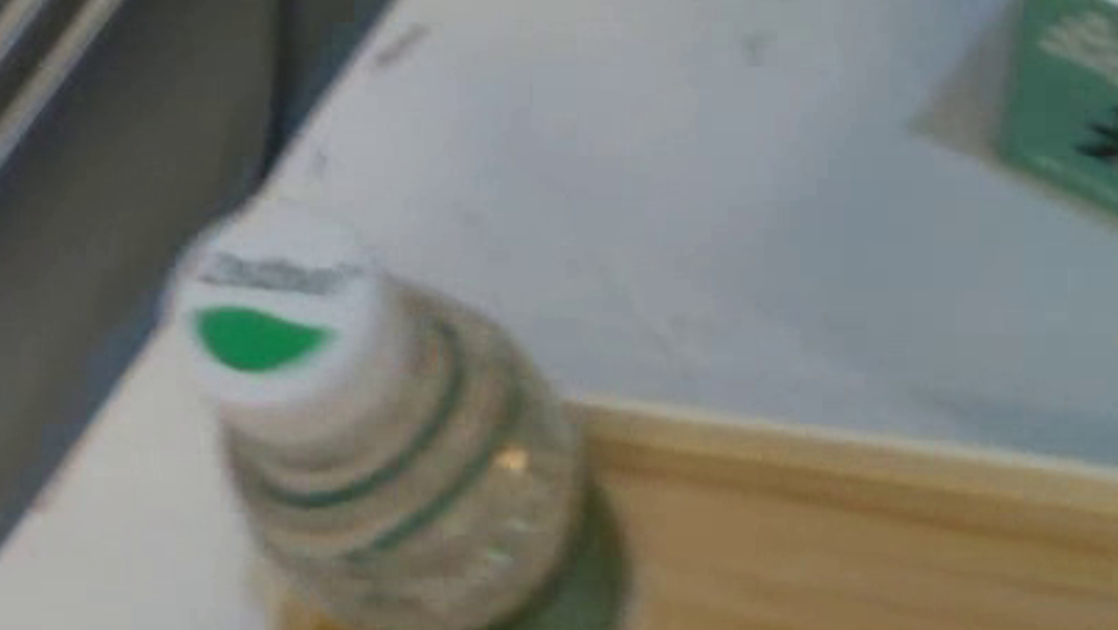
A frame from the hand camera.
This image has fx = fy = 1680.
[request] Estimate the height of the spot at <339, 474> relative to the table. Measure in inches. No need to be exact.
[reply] About 7in.
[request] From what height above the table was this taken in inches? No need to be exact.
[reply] About 15in.
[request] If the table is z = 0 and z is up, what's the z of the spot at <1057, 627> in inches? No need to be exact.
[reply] About 0in.
